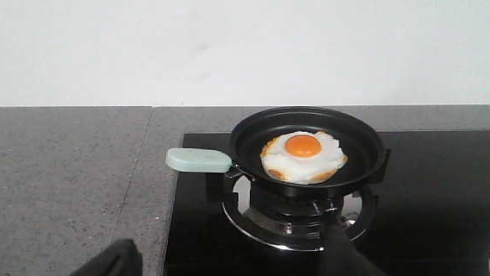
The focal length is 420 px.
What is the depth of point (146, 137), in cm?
63.5
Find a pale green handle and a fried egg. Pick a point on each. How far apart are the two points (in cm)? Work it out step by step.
Pale green handle: at (189, 159), depth ~ 37.4 cm
Fried egg: at (300, 157), depth ~ 45.2 cm
Difference in the image plane ~ 11.0 cm
Depth difference = 45.2 - 37.4 = 7.8 cm
Total distance = sqrt(difference in the image plane**2 + depth difference**2) = sqrt(11.0**2 + 7.8**2) = 13.5 cm
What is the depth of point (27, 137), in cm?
63.0
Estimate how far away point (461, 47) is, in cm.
67.4
